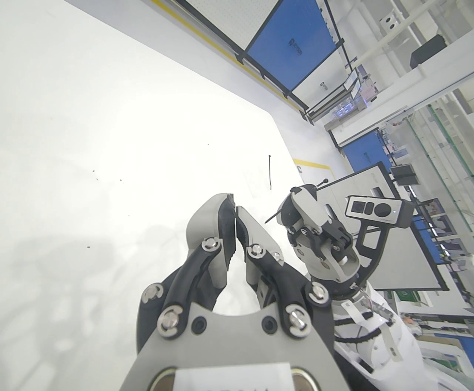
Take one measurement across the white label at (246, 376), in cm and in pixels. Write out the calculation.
True size ~ 3.5 cm
Edges: (174, 376), (291, 376)
Size in pixels = 291 - 174 = 117 px
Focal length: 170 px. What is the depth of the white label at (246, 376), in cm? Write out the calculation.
Depth = focal length * true size / size in pixels = 170 * 3.5 / 117 = 5.1 cm
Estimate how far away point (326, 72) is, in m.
2.489
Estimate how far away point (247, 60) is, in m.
2.106
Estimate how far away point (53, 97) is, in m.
0.204
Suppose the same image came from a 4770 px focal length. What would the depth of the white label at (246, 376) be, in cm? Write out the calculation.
Depth = focal length * true size / size in pixels = 4770 * 3.5 / 117 = 142.7 cm
